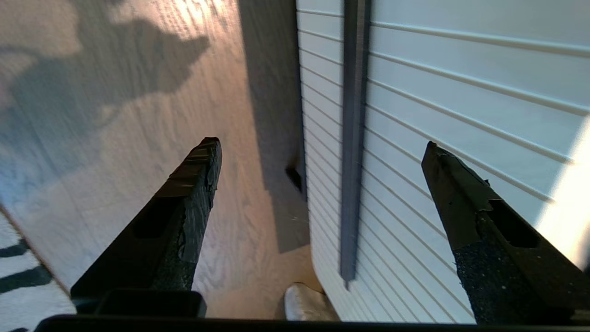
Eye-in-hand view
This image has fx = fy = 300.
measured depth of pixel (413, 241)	9.7 inches
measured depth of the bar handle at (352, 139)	10.7 inches
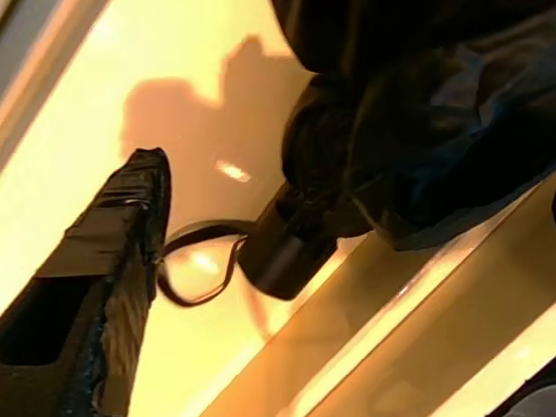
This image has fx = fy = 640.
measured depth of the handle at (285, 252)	11.6 inches
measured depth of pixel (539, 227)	9.0 inches
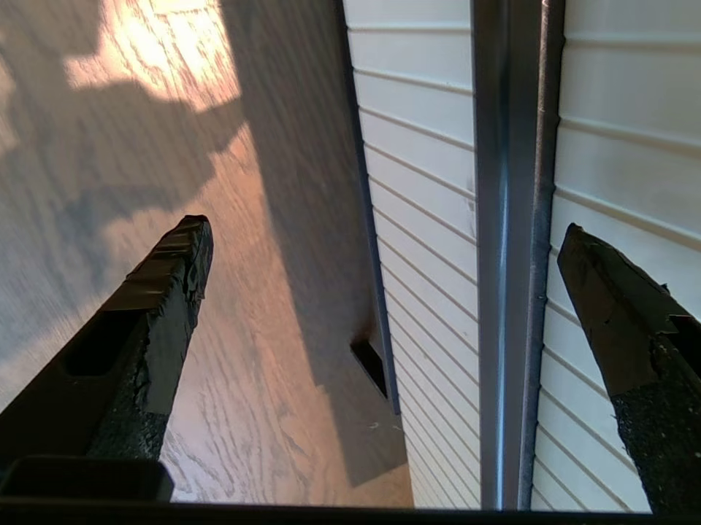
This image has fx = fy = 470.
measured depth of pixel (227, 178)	14.9 inches
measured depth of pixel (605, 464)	6.6 inches
